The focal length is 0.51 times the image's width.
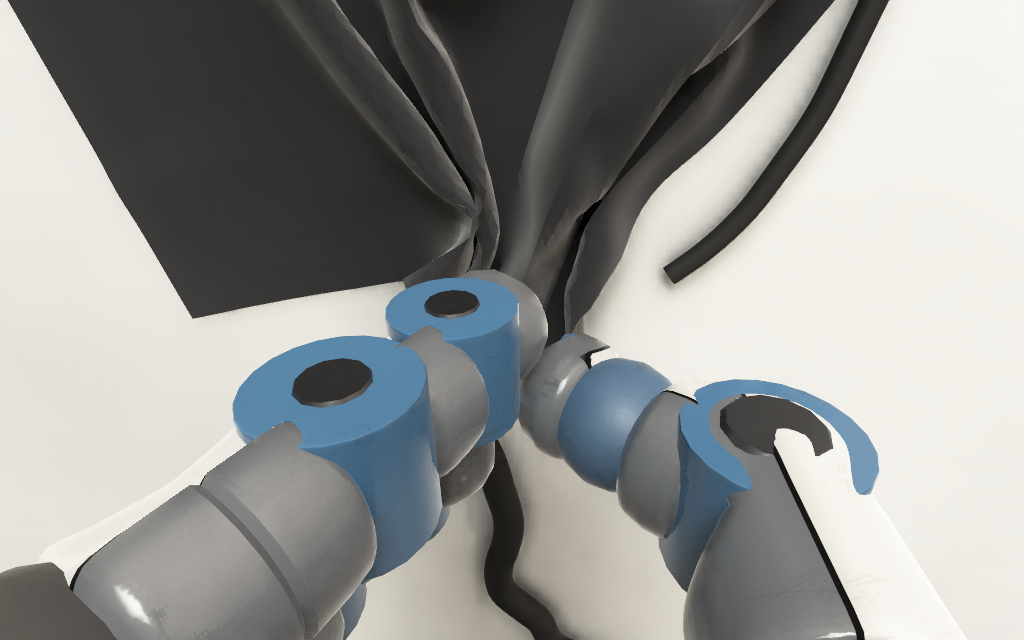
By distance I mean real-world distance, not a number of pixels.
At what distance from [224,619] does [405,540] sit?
0.025 m

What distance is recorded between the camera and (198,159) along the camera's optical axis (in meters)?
0.144

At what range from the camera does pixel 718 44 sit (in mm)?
115

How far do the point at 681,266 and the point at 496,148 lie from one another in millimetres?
62

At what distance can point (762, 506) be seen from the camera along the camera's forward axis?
2.58 inches

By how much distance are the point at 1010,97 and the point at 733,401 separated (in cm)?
13.1

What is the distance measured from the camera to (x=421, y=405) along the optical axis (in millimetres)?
65

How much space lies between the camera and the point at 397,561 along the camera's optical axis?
0.228 feet

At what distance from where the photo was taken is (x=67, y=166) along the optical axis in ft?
0.480

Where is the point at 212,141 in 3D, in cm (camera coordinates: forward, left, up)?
(14.2, 7.9, 4.7)

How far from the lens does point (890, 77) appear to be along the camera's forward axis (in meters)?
0.136

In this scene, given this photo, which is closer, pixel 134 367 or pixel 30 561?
pixel 134 367

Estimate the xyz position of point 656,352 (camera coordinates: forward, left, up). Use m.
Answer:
(0.177, -0.048, -0.011)

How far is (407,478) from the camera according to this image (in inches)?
2.57

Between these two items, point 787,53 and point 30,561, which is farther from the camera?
point 30,561

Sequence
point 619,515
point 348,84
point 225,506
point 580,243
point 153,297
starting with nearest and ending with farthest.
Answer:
point 225,506
point 348,84
point 580,243
point 153,297
point 619,515

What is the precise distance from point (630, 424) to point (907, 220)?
0.125 meters

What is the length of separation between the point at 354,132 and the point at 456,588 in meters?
0.195

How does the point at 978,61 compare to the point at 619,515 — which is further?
the point at 619,515

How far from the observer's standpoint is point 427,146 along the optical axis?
127 millimetres

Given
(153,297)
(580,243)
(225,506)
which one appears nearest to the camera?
(225,506)

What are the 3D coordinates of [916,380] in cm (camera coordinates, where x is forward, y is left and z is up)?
(18.3, -13.8, -2.1)

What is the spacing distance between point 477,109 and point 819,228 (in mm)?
103
